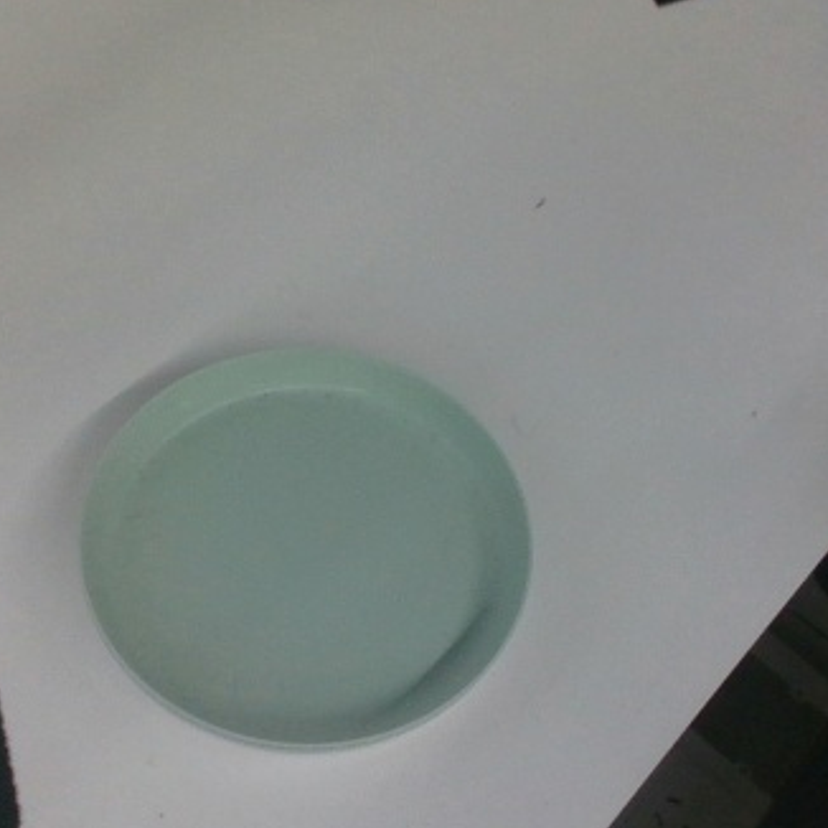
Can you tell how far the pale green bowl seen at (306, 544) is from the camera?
Somewhere near 50.2cm.
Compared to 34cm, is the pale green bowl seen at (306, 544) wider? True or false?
False.
